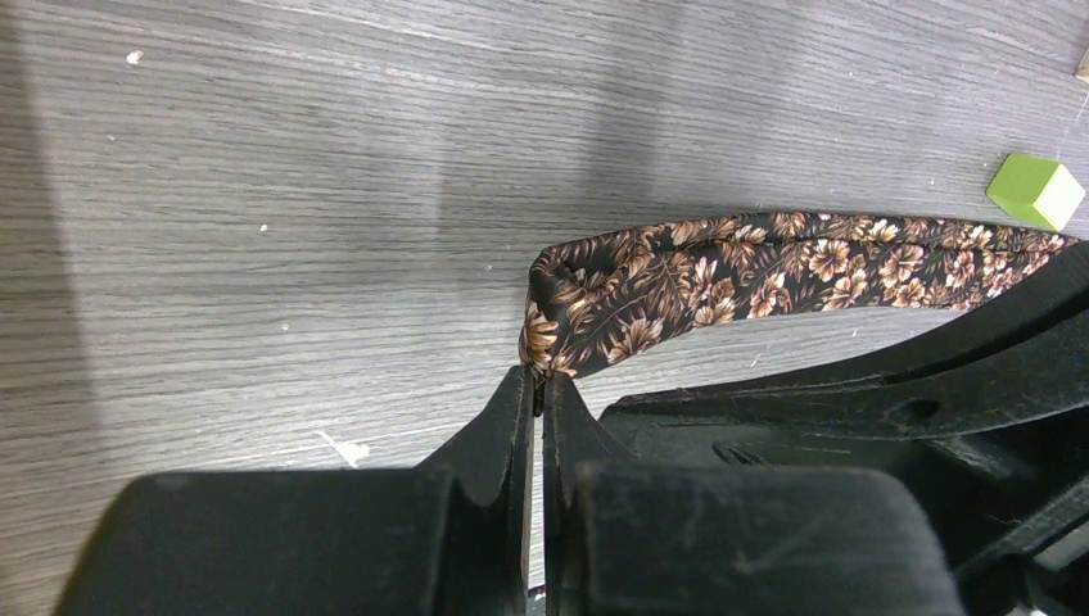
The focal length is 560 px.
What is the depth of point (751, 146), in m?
0.215
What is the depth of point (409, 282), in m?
0.173
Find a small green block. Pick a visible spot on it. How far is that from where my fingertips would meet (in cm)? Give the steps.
Where the fingertips would meet: at (535, 378), depth: about 14.9 cm
Small green block: at (1036, 190), depth: about 29.1 cm
Forward = object depth - fingertip depth = 29.1 - 14.9 = 14.2 cm
Right of the fingertips: about 26.4 cm
Down from the fingertips: about -8.2 cm
Straight-line distance = sqrt(forward^2 + right^2 + down^2) = sqrt(14.2^2 + 26.4^2 + (-8.2)^2) = 31.1 cm
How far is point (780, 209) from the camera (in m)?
0.237
